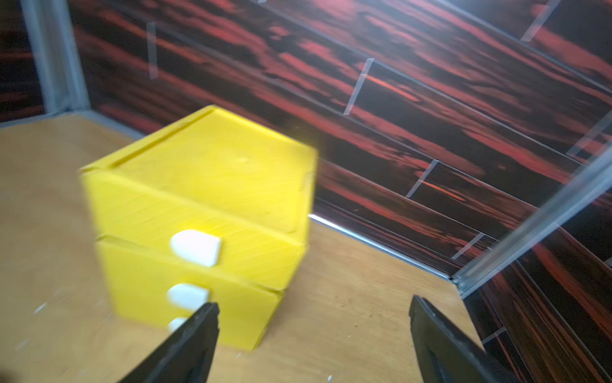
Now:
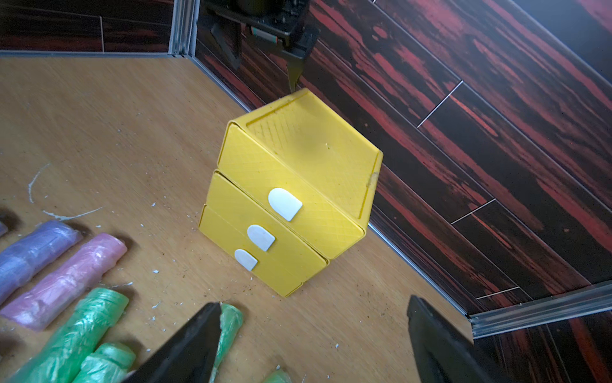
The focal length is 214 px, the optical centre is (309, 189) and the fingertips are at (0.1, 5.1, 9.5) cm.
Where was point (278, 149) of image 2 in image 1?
[169, 183]
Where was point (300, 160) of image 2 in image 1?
[205, 187]
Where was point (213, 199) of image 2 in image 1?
[116, 273]
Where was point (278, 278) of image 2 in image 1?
[234, 333]
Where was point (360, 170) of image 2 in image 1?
[290, 175]
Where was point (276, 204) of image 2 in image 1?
[188, 251]
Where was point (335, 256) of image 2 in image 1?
[285, 284]
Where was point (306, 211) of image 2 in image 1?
[229, 246]
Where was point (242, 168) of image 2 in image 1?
[127, 222]
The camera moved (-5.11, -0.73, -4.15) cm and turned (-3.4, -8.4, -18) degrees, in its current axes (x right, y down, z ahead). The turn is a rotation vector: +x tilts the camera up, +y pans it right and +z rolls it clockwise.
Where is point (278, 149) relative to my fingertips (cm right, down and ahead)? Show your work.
Same point in image 1: (169, 183)
Lens distortion: small
Corrected for the turn = (169, 183) rotated by (3.4, 8.4, 18) degrees = (218, 136)
Parallax in x = 218 − 278 = -60 px
Pixels from centre = 218 − 309 = -91 px
Depth = (focal length × move right − pixels from centre × move ahead) ÷ parallax = (214 × (-5.11) − (-91) × (-4.15)) ÷ (-60) = (-1093.54 − 377.65) ÷ (-60) = -1471.19 ÷ (-60) = 24.5 cm
Right of the camera ≈ -3.6 cm
Down from the camera ≈ -4.3 cm
Offset = (right, down, depth) − fingertips = (-3.6, -4.3, 24.5) − (0.1, 5.1, 9.5) = (-3.7, -9.4, 15.0) cm
If I closed now, would that point be between the fingertips? no
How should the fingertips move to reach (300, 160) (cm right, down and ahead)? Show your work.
Same point in image 1: (205, 187)
Lens distortion: small
Corrected for the turn = (205, 187) rotated by (3.4, 8.4, 18) degrees = (248, 149)
Parallax in x = 248 − 300 = -52 px
Pixels from centre = 248 − 309 = -61 px
Depth = (focal length × move right − pixels from centre × move ahead) ÷ parallax = (214 × (-5.11) − (-61) × (-4.15)) ÷ (-52) = (-1093.54 − 253.15) ÷ (-52) = -1346.69 ÷ (-52) = 25.9 cm
Right of the camera = (x − centre x) × depth ÷ focal length = (300 − 309) × 25.9 ÷ 214 = -1.1 cm
Down from the camera = (y − centre y) × depth ÷ focal length = (160 − 189) × 25.9 ÷ 214 = -3.5 cm
Offset = (right, down, depth) − fingertips = (-1.1, -3.5, 25.9) − (0.1, 5.1, 9.5) = (-1.2, -8.6, 16.4) cm
If I closed now, would that point be between the fingertips? no
